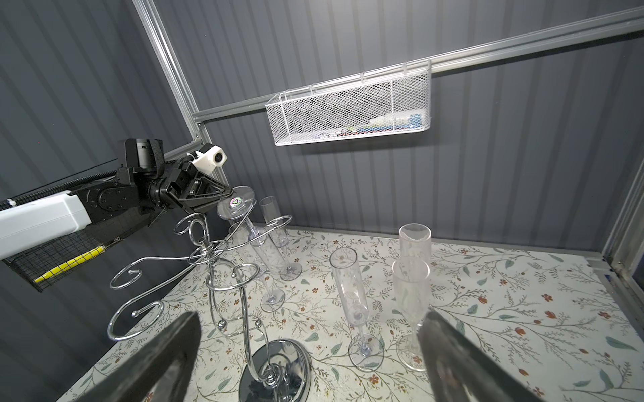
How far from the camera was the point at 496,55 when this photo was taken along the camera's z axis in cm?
44.4

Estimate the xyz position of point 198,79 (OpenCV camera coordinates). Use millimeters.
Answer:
(-401, -392, 807)

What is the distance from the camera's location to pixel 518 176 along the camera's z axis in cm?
54.0

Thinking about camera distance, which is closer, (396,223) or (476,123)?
(476,123)

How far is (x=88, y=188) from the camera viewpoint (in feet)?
1.160

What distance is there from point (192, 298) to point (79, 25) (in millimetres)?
789

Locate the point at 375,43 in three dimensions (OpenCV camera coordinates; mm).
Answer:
(154, -340, 533)

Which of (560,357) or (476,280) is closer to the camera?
(560,357)

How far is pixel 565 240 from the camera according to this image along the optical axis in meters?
0.564

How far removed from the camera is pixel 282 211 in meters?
0.953

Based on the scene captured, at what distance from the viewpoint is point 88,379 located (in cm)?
56.6

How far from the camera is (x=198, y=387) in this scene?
0.488 meters

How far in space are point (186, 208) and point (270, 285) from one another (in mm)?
373

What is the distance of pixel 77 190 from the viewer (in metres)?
0.344

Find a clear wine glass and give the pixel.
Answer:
(236, 204)

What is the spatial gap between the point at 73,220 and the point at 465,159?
0.796 m

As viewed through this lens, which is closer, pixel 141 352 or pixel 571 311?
pixel 141 352

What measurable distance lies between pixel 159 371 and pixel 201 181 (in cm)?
40.2
